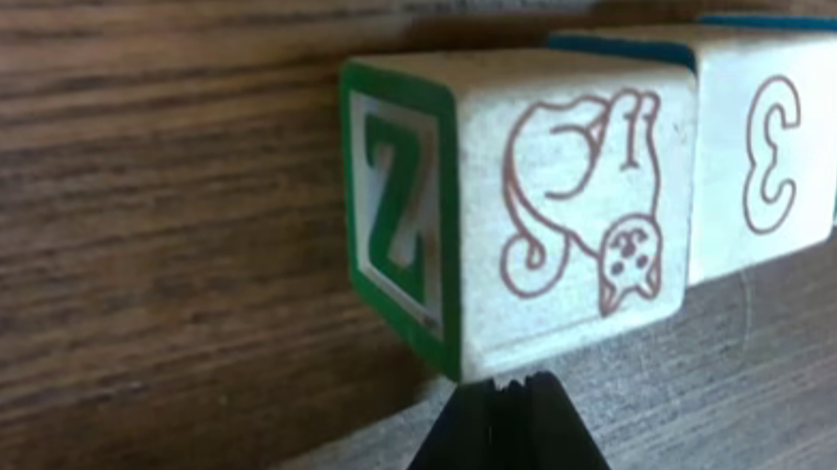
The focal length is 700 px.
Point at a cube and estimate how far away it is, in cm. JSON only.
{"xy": [518, 149], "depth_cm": 6.4}
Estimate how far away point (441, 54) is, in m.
0.085
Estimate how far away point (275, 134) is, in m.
0.083
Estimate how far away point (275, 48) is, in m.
0.081
